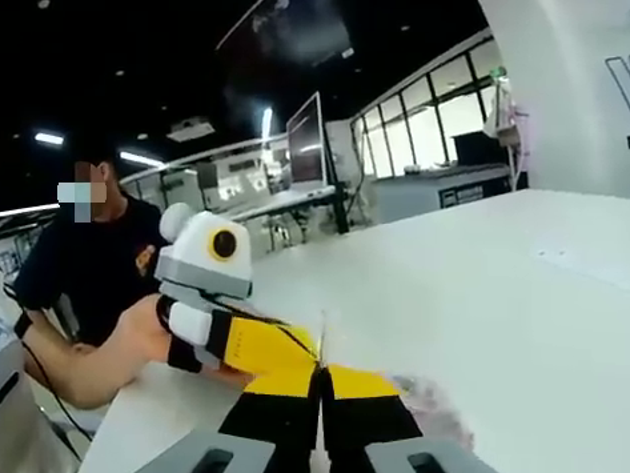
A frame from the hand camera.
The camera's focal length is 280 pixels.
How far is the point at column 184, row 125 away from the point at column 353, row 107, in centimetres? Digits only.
338.0

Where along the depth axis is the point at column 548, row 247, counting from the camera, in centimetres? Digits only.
35.7

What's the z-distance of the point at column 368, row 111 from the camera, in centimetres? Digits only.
545.9

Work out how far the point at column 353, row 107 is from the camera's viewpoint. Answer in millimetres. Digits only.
5381

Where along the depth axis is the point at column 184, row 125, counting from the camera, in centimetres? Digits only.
451.4

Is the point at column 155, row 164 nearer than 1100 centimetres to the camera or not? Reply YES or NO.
YES

